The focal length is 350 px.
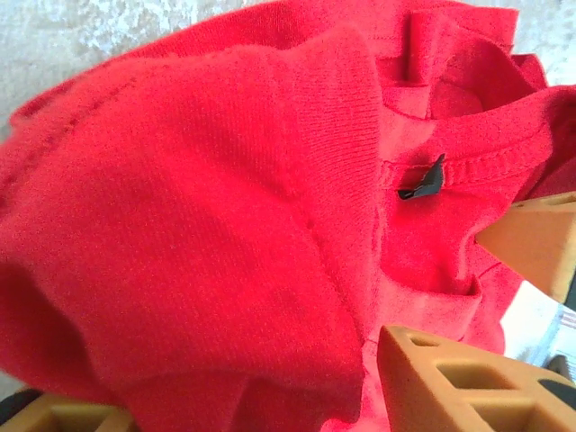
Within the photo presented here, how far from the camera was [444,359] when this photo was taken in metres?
0.07

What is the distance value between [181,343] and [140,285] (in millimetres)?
11

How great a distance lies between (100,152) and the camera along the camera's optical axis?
0.06m

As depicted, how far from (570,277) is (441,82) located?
8.7cm

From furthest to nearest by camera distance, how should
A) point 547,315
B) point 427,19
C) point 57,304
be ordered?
point 547,315, point 427,19, point 57,304

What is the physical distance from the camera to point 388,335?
8.4 centimetres

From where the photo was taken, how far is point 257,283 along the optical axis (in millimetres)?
61

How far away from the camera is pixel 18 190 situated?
0.06 m

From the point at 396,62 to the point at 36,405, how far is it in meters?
0.13

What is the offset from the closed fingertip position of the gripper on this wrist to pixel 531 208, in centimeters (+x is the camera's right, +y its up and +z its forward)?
(9.4, 3.6, 4.0)

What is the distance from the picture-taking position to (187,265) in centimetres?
5.8

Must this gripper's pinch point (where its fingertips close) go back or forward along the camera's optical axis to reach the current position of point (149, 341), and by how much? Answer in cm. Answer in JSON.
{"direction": "back", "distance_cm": 3.9}

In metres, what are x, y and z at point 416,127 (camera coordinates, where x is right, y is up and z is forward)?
(0.044, 0.029, 0.118)

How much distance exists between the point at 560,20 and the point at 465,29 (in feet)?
0.55

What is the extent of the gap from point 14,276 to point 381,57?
11.6cm

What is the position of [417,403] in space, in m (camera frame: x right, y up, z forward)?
(0.026, -0.037, 0.067)

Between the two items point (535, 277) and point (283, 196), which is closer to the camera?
point (283, 196)

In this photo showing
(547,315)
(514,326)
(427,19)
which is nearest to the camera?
(427,19)

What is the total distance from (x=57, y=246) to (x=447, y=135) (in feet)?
0.40

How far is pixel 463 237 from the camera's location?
0.13 meters

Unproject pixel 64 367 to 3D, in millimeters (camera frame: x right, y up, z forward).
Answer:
(-39, -27, 61)

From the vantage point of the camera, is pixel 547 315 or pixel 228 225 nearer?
pixel 228 225

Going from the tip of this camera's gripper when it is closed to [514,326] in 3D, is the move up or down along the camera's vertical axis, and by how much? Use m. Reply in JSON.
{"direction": "down", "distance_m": 0.088}

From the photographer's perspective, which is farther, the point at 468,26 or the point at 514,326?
the point at 514,326

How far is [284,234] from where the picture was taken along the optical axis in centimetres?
6.5

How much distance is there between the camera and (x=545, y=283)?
128 millimetres

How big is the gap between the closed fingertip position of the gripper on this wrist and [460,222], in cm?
8.3
